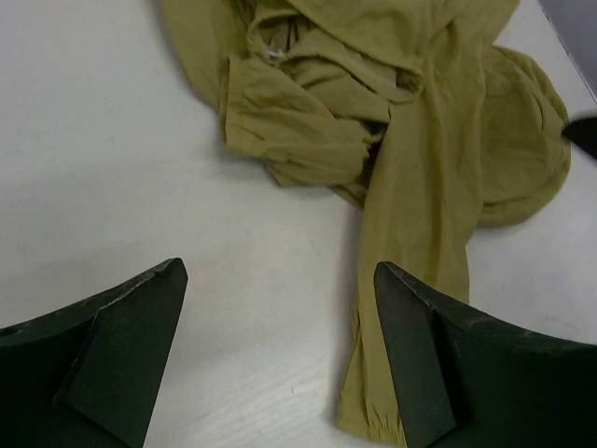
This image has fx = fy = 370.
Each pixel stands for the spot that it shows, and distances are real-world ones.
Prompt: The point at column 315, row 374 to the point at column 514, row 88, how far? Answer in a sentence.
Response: As the crow flies, the point at column 315, row 374 to the point at column 514, row 88 is 309 millimetres.

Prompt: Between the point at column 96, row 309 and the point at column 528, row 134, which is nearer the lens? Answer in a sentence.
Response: Measured from the camera, the closer of the point at column 528, row 134 and the point at column 96, row 309 is the point at column 96, row 309.

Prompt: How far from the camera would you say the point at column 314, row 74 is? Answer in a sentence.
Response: The distance between the camera and the point at column 314, row 74 comes out to 276 millimetres.

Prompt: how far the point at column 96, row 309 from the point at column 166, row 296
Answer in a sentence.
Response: The segment joining the point at column 96, row 309 and the point at column 166, row 296 has a length of 37 millimetres.

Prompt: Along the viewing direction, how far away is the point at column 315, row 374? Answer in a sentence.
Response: The point at column 315, row 374 is at a depth of 259 millimetres.

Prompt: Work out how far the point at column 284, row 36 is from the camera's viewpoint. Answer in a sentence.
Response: Relative to the camera, the point at column 284, row 36 sits at a depth of 299 millimetres.

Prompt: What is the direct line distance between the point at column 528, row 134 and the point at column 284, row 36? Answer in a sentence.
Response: The actual distance between the point at column 528, row 134 and the point at column 284, row 36 is close to 225 millimetres.

